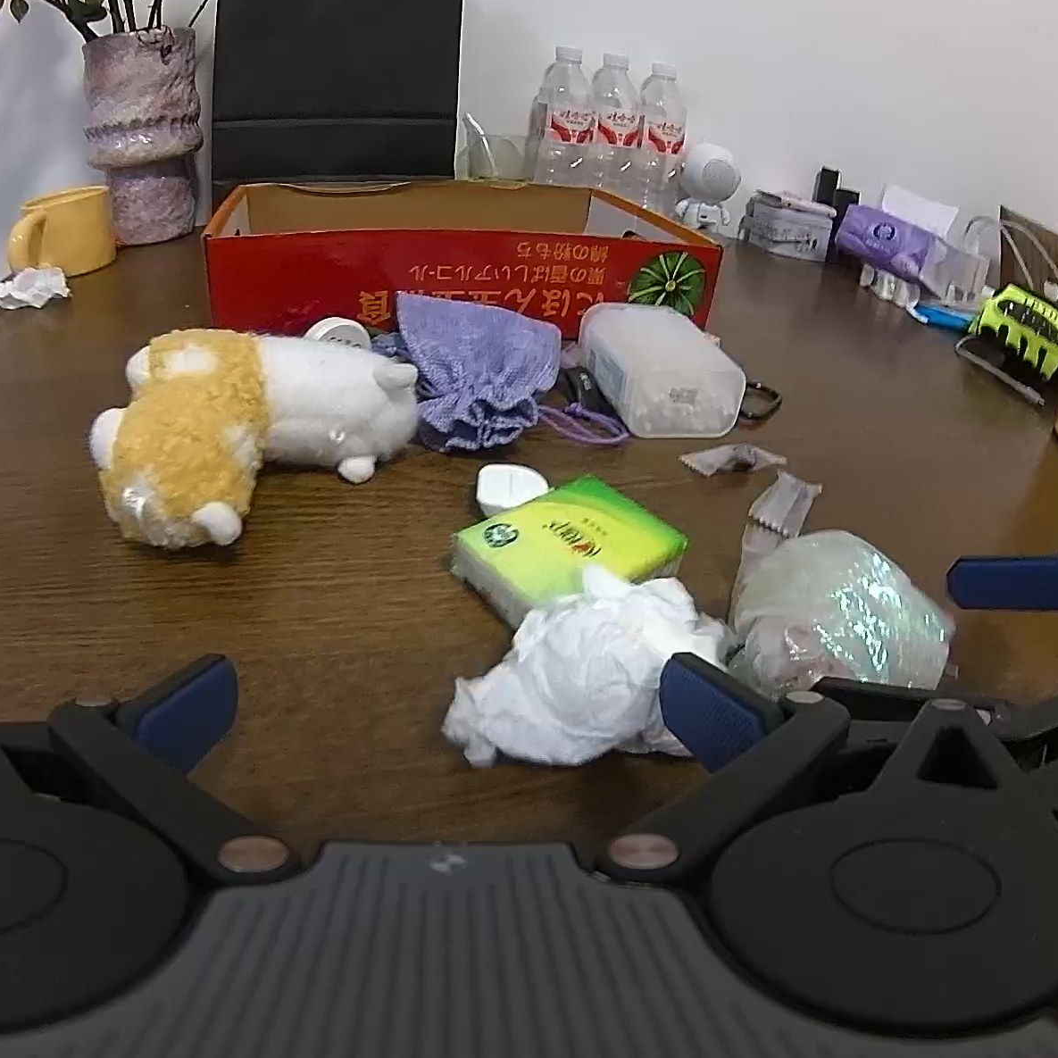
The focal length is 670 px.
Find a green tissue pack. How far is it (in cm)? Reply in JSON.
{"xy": [525, 556], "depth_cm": 20.9}
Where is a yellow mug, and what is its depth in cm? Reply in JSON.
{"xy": [63, 229], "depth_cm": 51.3}
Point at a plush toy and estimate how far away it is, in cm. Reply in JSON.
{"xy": [218, 398], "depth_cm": 22.8}
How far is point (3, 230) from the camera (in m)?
0.674
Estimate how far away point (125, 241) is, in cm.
62.8
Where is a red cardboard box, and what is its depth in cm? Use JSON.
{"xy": [292, 257], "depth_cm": 35.4}
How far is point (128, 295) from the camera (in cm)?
48.7
